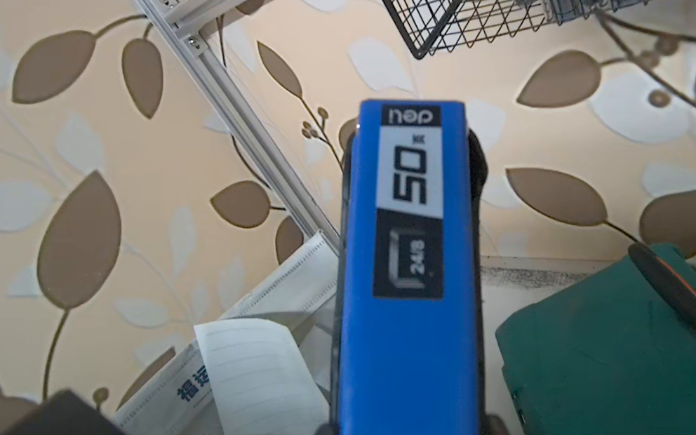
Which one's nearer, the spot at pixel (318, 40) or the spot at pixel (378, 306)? the spot at pixel (378, 306)
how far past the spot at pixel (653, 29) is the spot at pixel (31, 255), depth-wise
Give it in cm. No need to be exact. 24 centimeters
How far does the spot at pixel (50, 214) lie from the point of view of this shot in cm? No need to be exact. 59 centimeters
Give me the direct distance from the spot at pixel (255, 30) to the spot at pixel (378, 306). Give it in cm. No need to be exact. 59 centimeters
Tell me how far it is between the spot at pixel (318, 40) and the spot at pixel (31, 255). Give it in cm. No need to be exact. 40 centimeters
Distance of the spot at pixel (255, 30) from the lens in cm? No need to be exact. 61 centimeters
